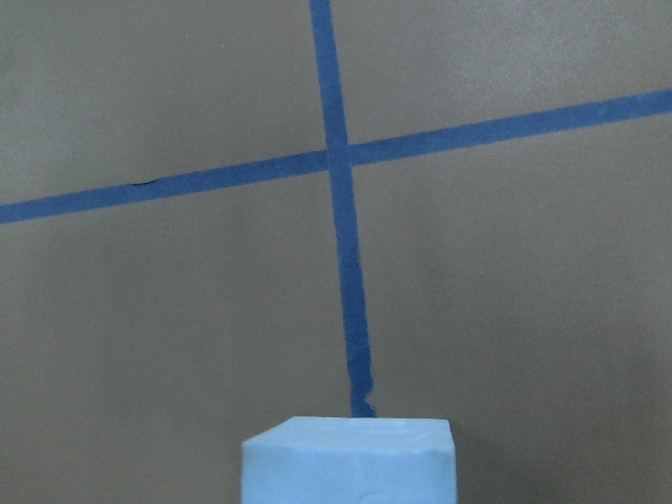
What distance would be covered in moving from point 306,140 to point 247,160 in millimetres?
29

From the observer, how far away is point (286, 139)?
22.3cm

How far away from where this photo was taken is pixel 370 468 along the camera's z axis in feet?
0.42

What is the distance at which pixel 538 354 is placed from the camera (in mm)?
185

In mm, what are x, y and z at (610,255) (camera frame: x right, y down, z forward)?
(106, 2, 186)

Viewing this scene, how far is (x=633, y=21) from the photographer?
0.659ft

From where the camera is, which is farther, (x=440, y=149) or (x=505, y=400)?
(x=440, y=149)

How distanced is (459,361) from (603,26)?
6.01 inches

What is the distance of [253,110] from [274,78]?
19 millimetres

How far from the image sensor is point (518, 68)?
207 mm

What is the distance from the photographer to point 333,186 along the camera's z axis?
0.21 meters

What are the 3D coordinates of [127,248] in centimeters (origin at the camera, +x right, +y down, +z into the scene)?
(-9.9, -0.1, 22.9)

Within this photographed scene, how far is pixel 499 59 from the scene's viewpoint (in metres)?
0.21

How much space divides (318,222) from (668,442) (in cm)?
15.5

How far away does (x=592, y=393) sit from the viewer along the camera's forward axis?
0.18 meters

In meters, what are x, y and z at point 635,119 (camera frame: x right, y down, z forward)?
(0.120, -0.053, 0.194)

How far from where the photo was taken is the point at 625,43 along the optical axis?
7.87 inches

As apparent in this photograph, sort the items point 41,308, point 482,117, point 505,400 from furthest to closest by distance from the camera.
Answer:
point 41,308
point 482,117
point 505,400

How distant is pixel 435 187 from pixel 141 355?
5.90 inches

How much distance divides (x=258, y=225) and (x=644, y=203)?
15.7 centimetres

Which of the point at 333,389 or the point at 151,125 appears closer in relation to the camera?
the point at 333,389

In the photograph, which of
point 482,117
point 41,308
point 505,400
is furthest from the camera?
point 41,308
